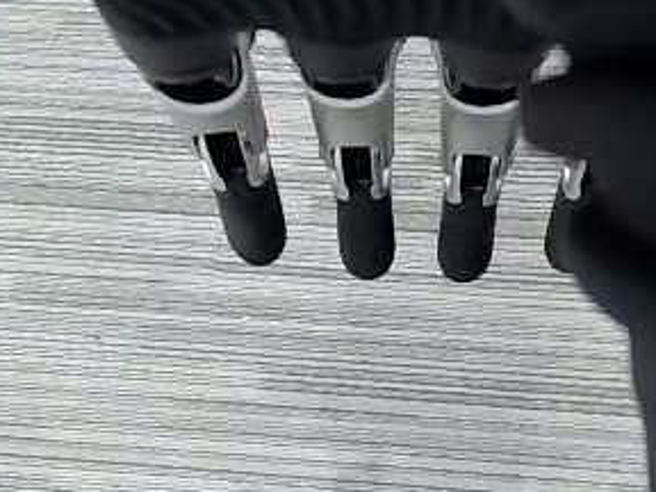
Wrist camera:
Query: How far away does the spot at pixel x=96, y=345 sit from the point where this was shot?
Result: Approximately 68.7cm.
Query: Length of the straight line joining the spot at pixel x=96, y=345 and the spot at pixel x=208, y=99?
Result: Approximately 58.2cm.
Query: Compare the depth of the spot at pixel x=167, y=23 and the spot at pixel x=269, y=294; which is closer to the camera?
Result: The spot at pixel x=167, y=23.
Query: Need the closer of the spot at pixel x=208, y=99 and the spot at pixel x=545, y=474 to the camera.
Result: The spot at pixel x=208, y=99.
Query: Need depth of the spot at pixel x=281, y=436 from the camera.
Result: Approximately 60.8cm.
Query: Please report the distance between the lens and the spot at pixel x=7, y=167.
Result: Approximately 80.1cm.
